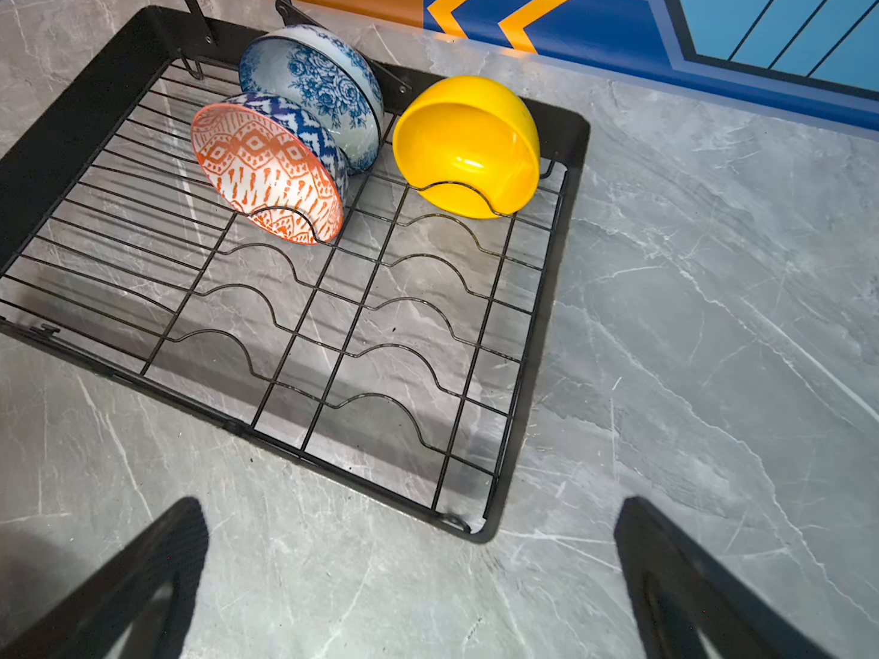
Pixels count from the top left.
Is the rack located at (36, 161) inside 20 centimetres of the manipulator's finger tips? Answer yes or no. no
